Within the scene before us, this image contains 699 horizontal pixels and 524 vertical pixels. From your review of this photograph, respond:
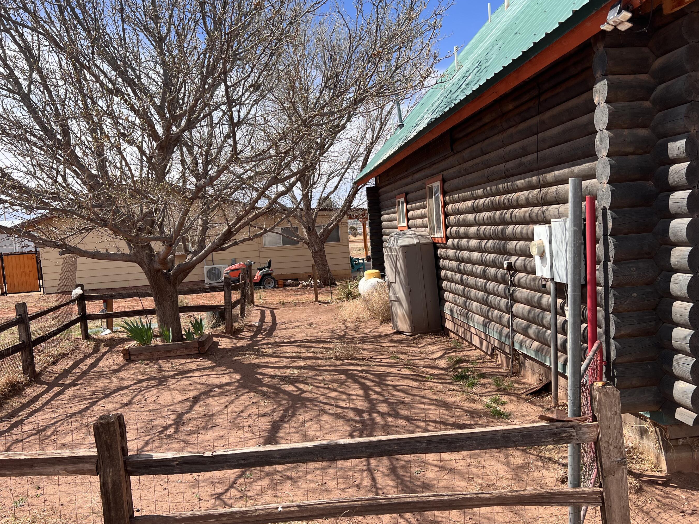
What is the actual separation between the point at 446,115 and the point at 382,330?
5008 millimetres

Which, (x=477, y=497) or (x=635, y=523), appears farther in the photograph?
(x=635, y=523)

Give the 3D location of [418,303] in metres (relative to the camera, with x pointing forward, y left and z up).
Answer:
(9.71, -1.28, -0.76)

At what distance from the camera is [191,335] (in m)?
9.23

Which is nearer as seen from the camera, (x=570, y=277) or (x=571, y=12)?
(x=570, y=277)

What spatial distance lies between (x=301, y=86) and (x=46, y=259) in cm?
1713

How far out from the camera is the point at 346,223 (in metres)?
22.9

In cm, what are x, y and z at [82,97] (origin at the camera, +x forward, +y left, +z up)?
(683, 341, 212)

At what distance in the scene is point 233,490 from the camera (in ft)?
13.9

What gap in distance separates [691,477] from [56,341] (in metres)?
10.5

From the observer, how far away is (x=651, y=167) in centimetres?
399

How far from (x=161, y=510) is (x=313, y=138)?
658 cm

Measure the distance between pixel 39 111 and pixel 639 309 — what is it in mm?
8427

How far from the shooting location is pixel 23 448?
17.3 ft

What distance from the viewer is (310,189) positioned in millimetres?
16377

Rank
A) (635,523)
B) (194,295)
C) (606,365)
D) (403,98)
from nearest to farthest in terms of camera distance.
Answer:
(635,523) → (606,365) → (403,98) → (194,295)

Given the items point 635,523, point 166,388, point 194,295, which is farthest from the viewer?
point 194,295

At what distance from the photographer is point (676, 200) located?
3716 millimetres

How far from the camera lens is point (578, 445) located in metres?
3.10

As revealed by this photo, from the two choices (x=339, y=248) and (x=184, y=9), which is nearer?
(x=184, y=9)

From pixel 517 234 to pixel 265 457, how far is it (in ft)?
13.8

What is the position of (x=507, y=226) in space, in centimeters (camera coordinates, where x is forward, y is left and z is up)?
(640, -194, 43)

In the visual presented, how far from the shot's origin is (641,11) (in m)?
3.86
